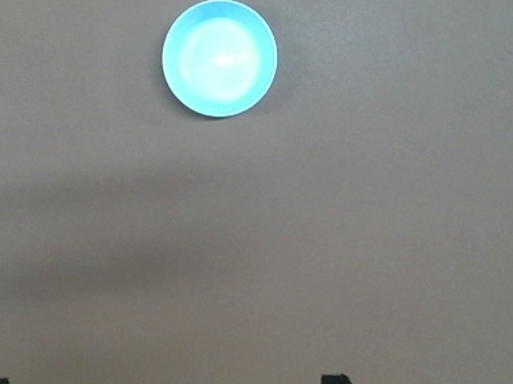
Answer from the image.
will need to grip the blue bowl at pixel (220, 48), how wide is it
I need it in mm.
Roughly 124 mm
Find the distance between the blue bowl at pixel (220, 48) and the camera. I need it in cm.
Roughly 58.6 cm
